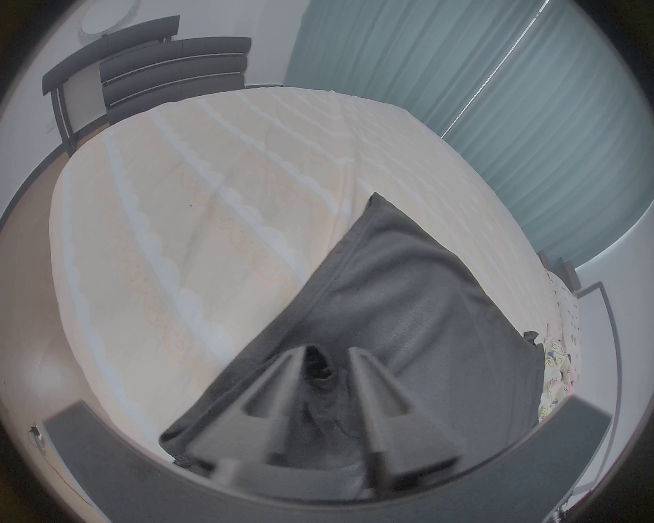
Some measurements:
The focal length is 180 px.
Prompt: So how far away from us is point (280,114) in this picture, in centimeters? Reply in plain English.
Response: The range from the camera to point (280,114) is 24.9cm.

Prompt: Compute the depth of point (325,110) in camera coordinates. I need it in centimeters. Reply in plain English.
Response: Point (325,110) lies at roughly 32.3cm from the camera.

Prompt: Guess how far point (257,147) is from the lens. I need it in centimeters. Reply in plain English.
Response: As far as I can tell, point (257,147) is 18.4cm from the camera.

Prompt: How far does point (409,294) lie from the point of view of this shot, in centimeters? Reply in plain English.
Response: In camera coordinates, point (409,294) has a depth of 14.8cm.

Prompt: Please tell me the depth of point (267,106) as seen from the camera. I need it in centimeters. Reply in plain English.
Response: Point (267,106) sits 25.0cm from the camera.

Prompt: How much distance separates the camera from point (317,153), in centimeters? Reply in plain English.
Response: Point (317,153) is at a depth of 21.7cm.

